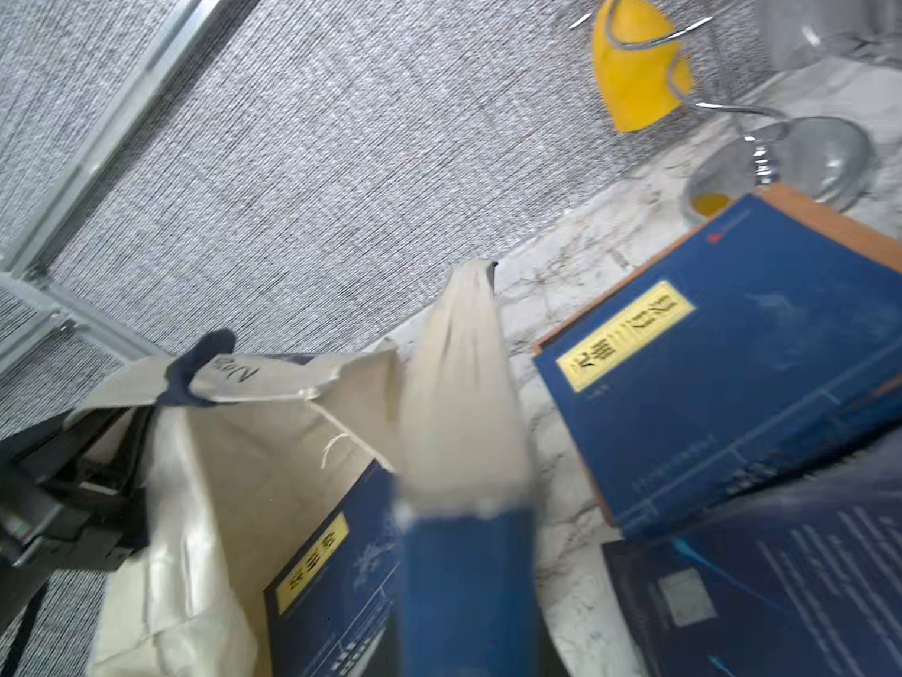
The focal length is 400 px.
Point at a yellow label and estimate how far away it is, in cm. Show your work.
Position in the image: (663, 305)
Edge pixels: (567, 377), (680, 293)
Span in pixels = √((680 − 567)² + (377 − 293)²) = 141 px
True span ≈ 9.5 cm
Depth = focal length × true span ÷ span in pixels = 400 × 9.5 ÷ 141 = 27.0 cm
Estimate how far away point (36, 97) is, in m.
0.529
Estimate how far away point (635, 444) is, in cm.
24.1
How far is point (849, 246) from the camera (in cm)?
22.9
